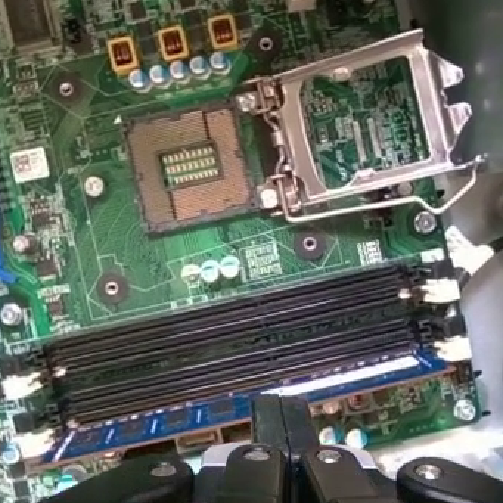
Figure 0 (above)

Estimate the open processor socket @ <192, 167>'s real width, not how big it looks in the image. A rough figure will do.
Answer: 4 centimetres or so.
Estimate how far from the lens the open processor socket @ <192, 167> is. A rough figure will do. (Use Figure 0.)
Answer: Looks like 21 centimetres.
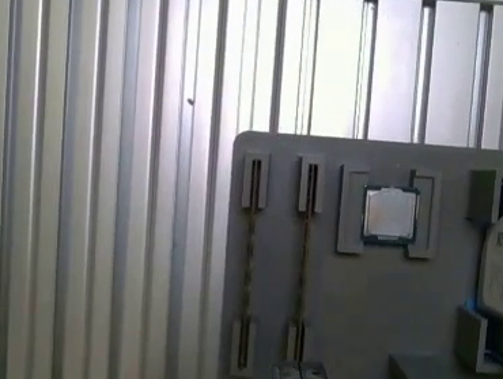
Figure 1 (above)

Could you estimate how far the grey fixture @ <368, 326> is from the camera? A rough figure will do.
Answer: Roughly 37 centimetres from the viewpoint.
